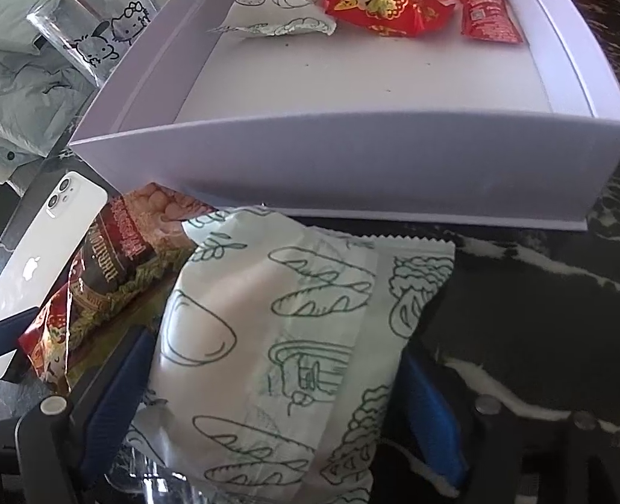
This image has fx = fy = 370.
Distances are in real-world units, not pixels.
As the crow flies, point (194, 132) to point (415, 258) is 84 millimeters.
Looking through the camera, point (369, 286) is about 104 millimeters away.
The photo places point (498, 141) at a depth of 94 millimeters.
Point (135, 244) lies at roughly 123 millimeters from the camera.
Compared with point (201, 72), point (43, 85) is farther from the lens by 310 millimeters.
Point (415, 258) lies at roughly 115 millimeters from the camera.
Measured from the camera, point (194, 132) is 117 millimeters away.
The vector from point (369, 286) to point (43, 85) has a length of 764 millimeters.
